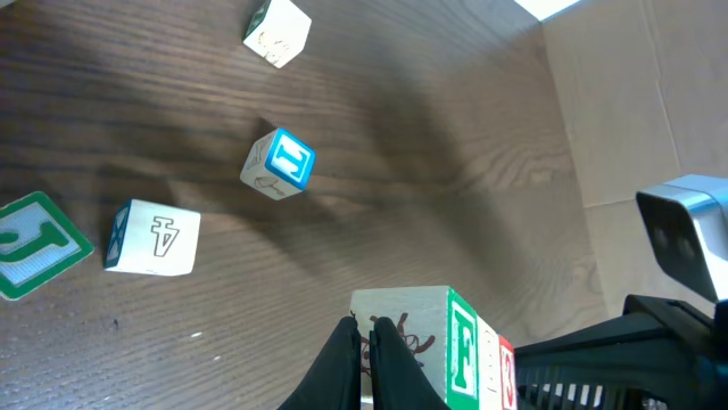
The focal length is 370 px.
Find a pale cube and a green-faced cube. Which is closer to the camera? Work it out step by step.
Pale cube: at (155, 232), depth ≈ 16.3 cm
Green-faced cube: at (451, 339), depth ≈ 9.5 cm
Comparison: 9.5 < 16.3
Closer: green-faced cube
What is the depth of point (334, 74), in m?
0.309
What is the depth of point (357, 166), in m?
0.308
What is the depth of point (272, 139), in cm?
21.8
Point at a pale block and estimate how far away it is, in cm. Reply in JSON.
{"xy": [276, 33], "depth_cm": 23.7}
